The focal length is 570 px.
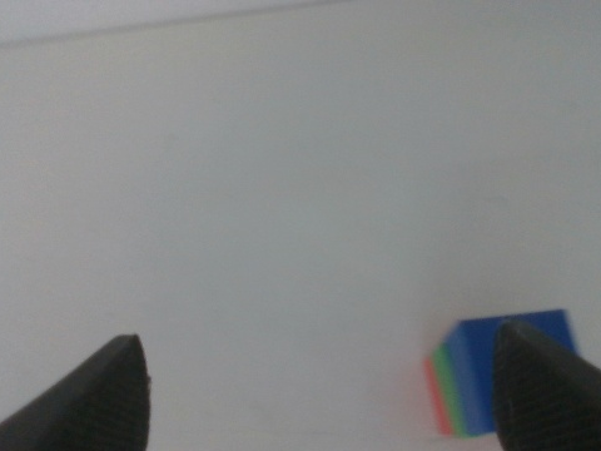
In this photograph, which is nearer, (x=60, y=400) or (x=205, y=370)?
(x=60, y=400)

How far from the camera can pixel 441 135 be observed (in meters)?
0.475

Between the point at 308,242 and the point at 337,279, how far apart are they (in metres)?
0.038

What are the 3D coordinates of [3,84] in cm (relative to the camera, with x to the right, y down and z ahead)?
(-26.7, -12.7, 51.7)

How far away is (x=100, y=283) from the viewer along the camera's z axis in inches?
17.59

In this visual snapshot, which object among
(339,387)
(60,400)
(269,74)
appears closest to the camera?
(60,400)

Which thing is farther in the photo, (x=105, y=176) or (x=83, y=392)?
(x=105, y=176)

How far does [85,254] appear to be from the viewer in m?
0.456

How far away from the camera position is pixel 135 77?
0.513 m

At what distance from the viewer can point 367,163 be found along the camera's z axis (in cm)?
47.1

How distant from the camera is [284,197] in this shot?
1.528 feet

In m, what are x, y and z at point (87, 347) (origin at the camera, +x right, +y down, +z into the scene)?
(-0.160, 0.092, 0.430)

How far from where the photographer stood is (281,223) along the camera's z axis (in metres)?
0.458

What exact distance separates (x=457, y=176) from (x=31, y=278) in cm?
34.9

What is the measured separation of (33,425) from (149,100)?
453 mm

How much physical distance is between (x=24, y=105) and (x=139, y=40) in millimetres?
117

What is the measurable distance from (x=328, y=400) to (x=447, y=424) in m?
0.085

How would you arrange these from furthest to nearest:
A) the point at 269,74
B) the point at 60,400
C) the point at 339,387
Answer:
the point at 269,74
the point at 339,387
the point at 60,400

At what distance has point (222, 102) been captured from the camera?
19.64 inches

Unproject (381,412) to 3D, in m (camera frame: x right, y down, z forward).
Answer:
(0.057, 0.133, 0.401)

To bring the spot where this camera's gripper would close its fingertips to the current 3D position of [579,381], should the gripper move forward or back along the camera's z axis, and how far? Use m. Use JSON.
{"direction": "back", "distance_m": 0.030}

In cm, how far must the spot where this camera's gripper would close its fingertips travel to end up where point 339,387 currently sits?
30.4

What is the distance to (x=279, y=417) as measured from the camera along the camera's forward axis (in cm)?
40.7

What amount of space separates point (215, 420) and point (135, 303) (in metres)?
0.108

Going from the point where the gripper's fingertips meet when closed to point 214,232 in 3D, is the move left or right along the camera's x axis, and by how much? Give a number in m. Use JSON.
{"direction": "left", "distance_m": 0.075}

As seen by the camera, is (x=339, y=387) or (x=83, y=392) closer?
(x=83, y=392)

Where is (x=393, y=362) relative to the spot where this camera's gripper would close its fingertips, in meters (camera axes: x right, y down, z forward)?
(0.062, 0.069, 0.293)
